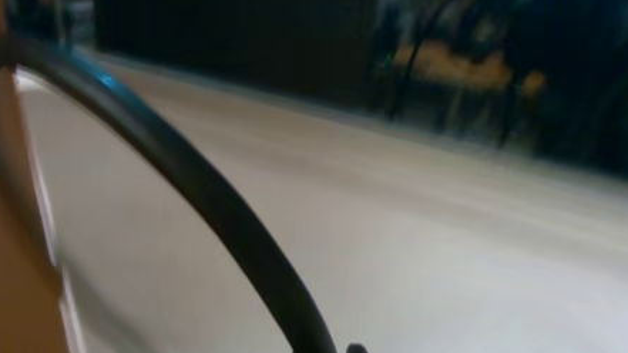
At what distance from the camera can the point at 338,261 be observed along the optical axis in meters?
0.36

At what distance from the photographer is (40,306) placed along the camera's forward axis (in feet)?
1.65

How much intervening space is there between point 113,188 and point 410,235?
0.28 meters

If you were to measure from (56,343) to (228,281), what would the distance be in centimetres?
27.2

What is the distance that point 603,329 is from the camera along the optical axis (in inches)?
11.31

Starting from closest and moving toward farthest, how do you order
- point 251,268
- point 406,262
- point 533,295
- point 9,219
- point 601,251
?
point 251,268 → point 601,251 → point 533,295 → point 406,262 → point 9,219

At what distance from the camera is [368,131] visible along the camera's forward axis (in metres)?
0.33

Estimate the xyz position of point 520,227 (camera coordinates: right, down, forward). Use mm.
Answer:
(134, 33, 290)

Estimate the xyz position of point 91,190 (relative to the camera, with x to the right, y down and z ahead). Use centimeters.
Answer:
(-21.2, 1.4, 45.5)

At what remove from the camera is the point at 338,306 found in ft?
1.23

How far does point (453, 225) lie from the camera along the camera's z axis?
0.31 meters

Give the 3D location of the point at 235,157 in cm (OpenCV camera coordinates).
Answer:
(-6.1, -1.5, 37.2)

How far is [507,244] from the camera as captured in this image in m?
0.30

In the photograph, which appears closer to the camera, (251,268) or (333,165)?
(251,268)

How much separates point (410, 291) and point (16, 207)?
14.48 inches

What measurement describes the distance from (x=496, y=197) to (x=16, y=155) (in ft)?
1.33

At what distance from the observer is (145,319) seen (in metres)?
0.49

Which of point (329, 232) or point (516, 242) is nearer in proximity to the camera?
point (516, 242)

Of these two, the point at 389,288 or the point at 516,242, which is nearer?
the point at 516,242

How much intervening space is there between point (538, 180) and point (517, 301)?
8.6cm

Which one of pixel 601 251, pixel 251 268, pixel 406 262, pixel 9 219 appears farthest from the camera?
pixel 9 219

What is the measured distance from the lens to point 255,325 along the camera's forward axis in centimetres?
42.2

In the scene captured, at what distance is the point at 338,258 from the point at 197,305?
16.9 centimetres
